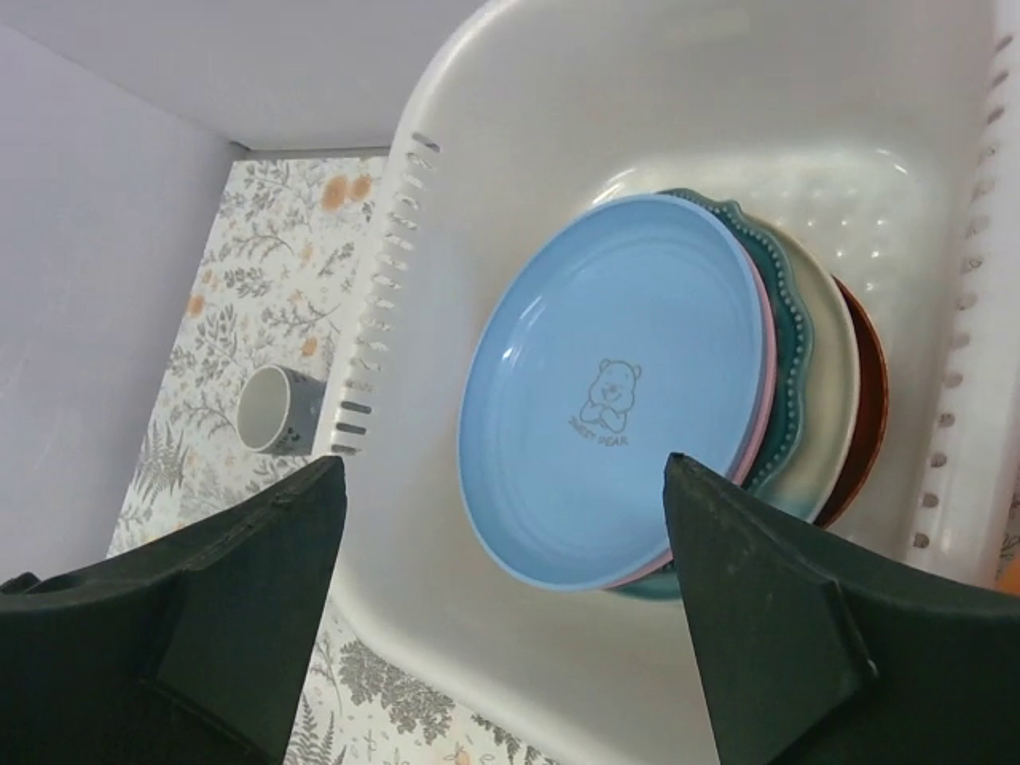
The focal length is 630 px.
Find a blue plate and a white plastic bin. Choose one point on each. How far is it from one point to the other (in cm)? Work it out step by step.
Blue plate: pixel (622, 351), depth ~ 32.2 cm
White plastic bin: pixel (848, 118), depth ~ 32.9 cm
Difference in the image plane ~ 17.4 cm
Depth difference = 32.9 - 32.2 = 0.7 cm
Total distance = sqrt(difference in the image plane**2 + depth difference**2) = sqrt(17.4**2 + 0.7**2) = 17.4 cm
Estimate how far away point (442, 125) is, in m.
0.352
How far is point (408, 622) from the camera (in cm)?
29.7
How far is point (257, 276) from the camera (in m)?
0.692
